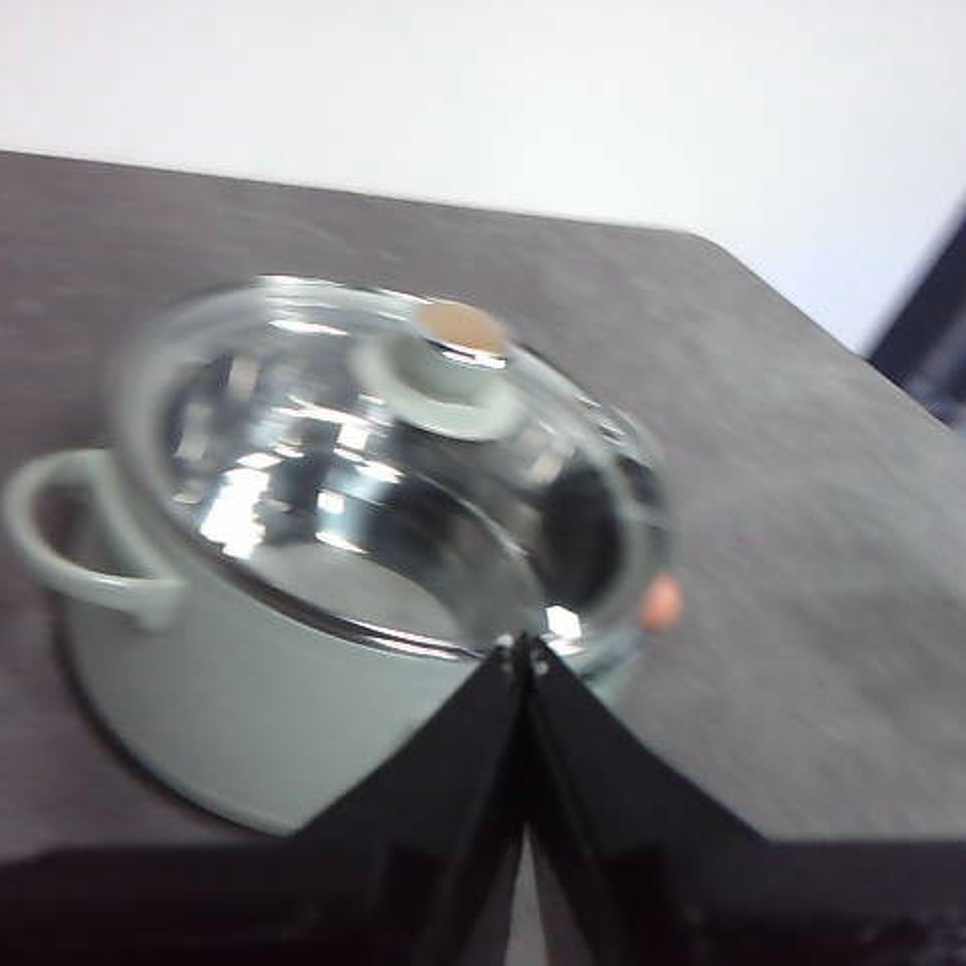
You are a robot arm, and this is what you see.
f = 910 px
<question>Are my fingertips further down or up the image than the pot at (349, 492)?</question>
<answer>down</answer>
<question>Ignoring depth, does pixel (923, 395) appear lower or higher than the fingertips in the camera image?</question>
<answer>higher</answer>
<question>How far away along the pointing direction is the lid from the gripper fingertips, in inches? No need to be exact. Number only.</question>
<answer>13</answer>
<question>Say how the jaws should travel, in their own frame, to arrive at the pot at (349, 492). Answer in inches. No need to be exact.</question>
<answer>left: 4, down: 4 and forward: 13</answer>
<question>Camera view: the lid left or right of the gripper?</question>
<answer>left</answer>
